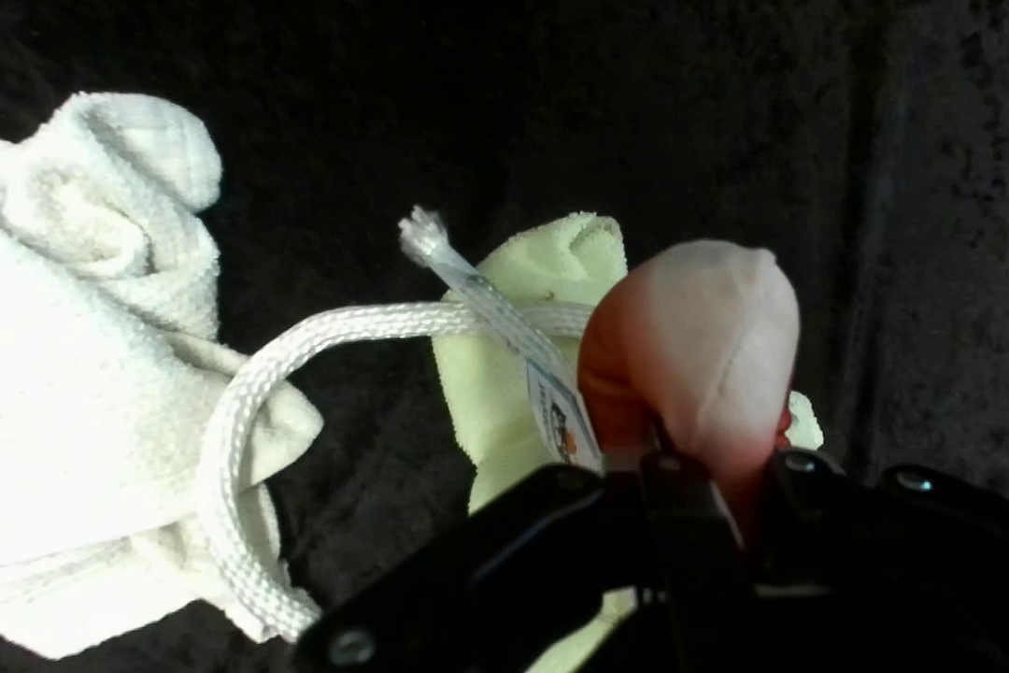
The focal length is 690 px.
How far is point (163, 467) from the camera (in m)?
0.243
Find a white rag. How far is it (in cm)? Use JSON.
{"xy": [82, 402], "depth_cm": 22.8}
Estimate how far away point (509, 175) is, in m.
0.277
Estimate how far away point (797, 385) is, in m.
0.298
